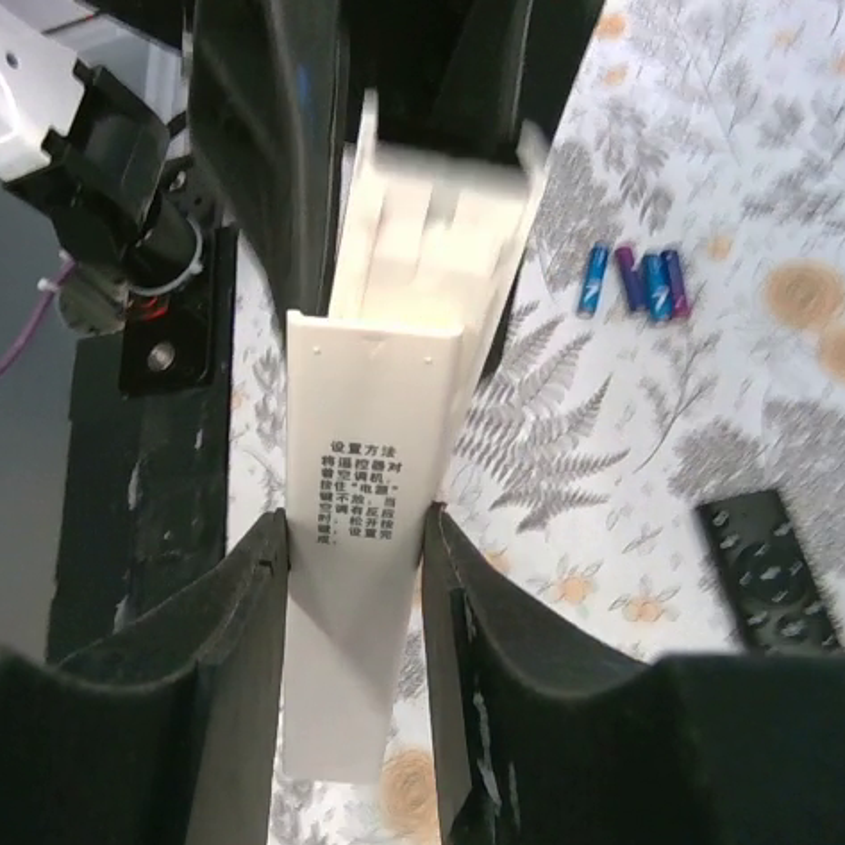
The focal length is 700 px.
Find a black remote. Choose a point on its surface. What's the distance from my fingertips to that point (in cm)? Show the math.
Where the fingertips would meet: at (358, 527), depth ≈ 14.9 cm
Black remote: at (776, 599), depth ≈ 31.3 cm
Ahead = object depth − fingertip depth = 31.3 − 14.9 = 16.4 cm
Right of the fingertips ≈ 18.7 cm
Down from the fingertips ≈ 5.4 cm
Distance = √(ahead² + right² + down²) = √(16.4² + 18.7² + 5.4²) = 25.5 cm
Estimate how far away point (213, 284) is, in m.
0.487
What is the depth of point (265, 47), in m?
0.150
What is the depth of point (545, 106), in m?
0.136
